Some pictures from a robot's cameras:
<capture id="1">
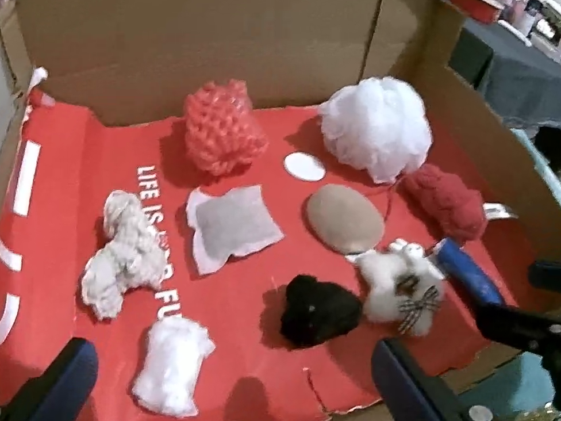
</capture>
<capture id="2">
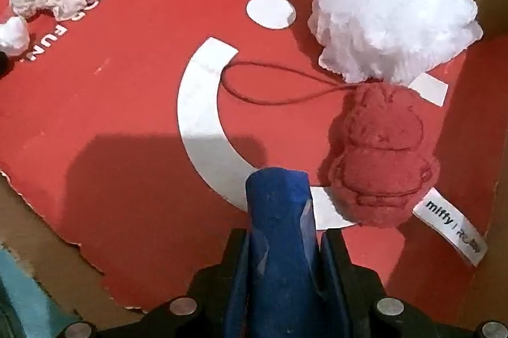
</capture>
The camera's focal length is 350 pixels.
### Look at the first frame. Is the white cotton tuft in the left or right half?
left

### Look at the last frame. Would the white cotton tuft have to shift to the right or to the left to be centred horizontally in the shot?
left

